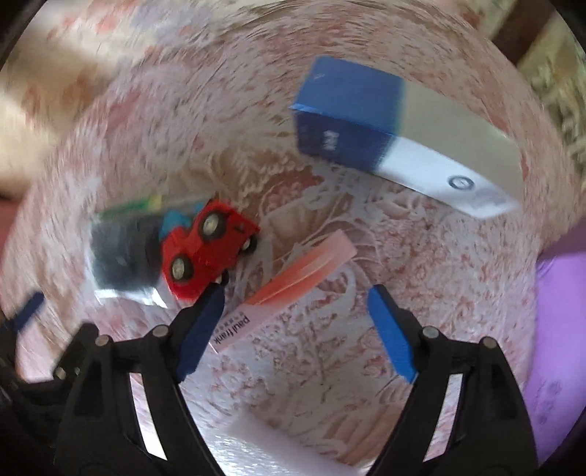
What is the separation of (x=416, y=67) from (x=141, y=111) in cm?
25.4

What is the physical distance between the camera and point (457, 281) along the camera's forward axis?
0.110m

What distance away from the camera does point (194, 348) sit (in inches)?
2.93

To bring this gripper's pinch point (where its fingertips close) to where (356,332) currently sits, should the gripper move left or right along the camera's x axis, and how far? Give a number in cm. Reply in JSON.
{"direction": "right", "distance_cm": 3.2}

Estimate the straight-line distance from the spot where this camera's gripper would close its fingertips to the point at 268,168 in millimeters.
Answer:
77

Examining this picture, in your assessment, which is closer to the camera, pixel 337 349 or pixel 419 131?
pixel 419 131

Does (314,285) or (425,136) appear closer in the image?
(425,136)

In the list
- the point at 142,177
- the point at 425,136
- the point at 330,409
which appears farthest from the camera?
the point at 142,177

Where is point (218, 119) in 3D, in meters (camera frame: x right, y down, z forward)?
(-0.055, -0.082, 0.139)

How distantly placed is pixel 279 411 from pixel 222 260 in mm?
100

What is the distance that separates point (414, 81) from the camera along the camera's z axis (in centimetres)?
13.5

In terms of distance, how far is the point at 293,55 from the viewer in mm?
146

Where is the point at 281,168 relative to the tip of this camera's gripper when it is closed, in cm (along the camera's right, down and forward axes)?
(-1.0, -7.5, 0.0)

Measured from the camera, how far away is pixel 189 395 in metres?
0.112

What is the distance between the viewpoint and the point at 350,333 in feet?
0.368

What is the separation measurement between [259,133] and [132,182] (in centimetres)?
10.6

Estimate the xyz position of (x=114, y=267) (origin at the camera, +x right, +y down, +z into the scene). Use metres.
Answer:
(-0.113, 0.021, 0.106)

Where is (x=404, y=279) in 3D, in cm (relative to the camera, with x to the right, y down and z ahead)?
(6.1, 2.6, 11.4)

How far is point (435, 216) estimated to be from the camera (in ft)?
0.387

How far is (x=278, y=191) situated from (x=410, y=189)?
79 millimetres

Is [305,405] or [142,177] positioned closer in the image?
[305,405]

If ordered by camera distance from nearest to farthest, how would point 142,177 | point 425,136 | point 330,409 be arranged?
point 425,136 < point 330,409 < point 142,177

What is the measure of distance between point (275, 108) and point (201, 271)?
0.114m

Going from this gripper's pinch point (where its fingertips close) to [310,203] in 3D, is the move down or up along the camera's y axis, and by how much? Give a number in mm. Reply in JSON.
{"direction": "up", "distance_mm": 54}

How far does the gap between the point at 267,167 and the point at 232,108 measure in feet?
0.193

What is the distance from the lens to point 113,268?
10.6 cm

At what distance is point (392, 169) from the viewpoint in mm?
112
